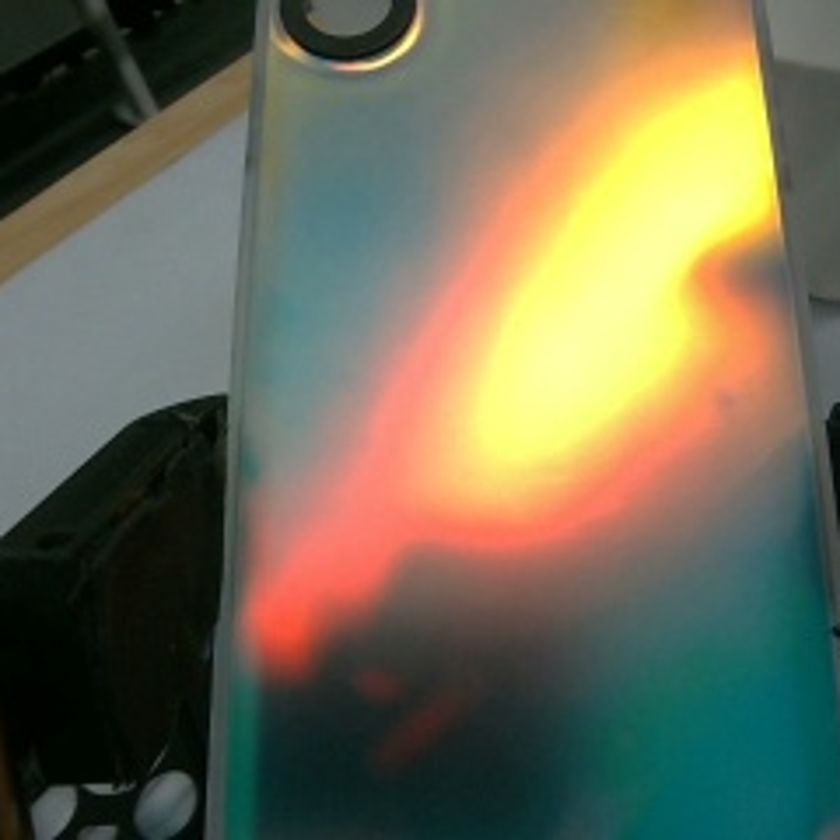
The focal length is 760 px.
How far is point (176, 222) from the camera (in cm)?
39.5
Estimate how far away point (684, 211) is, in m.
0.086
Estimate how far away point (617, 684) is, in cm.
7.8
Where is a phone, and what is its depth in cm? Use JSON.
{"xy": [530, 656], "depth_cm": 7.8}
